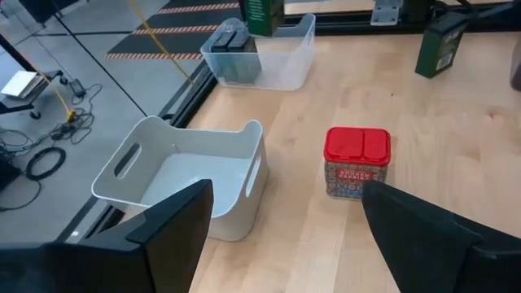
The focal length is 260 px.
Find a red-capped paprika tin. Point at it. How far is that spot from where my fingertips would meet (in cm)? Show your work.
Where the fingertips would meet: at (287, 195), depth ≈ 11.0 cm
Red-capped paprika tin: at (356, 147), depth ≈ 27.2 cm
Forward = object depth − fingertip depth = 27.2 − 11.0 = 16.2 cm
Right of the fingertips ≈ 8.7 cm
Down from the fingertips ≈ -2.0 cm
Total distance = √(forward² + right² + down²) = √(16.2² + 8.7² + (-2.0)²) = 18.5 cm
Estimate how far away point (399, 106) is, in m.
0.404
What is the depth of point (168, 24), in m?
3.101
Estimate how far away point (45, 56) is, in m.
3.237
